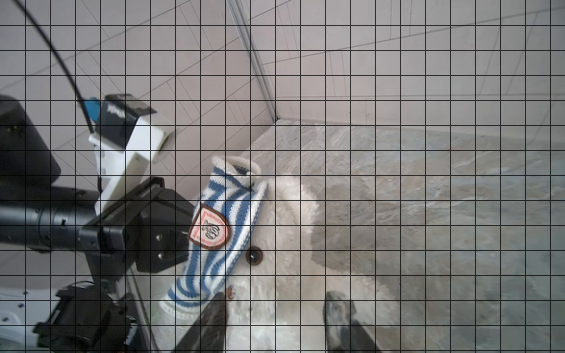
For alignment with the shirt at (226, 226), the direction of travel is left.
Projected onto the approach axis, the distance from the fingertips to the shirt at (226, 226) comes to 81 mm.
